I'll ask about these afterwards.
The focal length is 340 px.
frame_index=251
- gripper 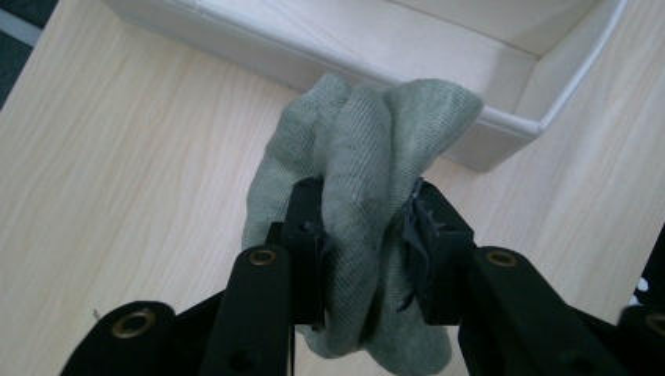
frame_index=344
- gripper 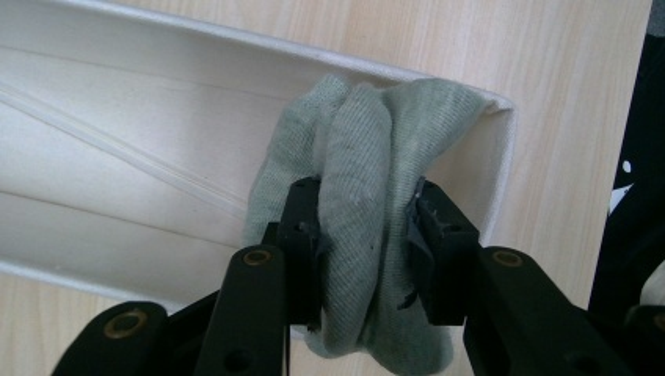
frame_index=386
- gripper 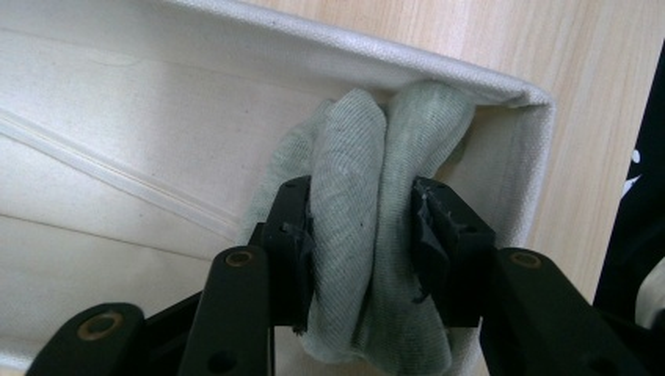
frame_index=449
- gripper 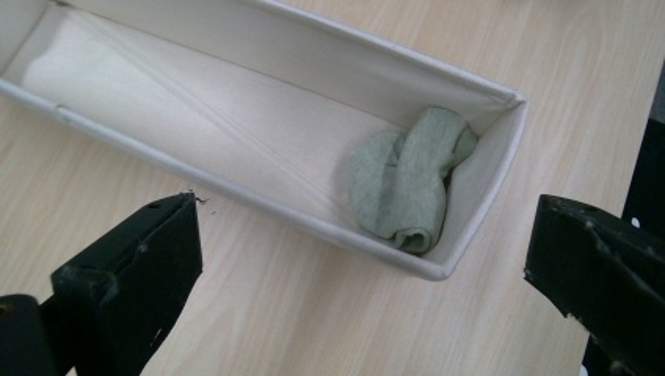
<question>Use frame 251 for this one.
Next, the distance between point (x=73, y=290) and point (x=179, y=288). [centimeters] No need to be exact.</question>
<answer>Just about 11 centimetres.</answer>
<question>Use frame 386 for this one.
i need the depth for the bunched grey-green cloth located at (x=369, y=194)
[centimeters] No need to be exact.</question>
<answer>Roughly 9 centimetres from the viewpoint.</answer>
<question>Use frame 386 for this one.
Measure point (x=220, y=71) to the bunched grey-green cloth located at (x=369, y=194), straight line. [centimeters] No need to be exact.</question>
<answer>approx 12 centimetres</answer>
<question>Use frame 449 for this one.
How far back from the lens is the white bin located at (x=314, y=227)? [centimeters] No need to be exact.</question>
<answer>The white bin located at (x=314, y=227) sits about 16 centimetres away.</answer>
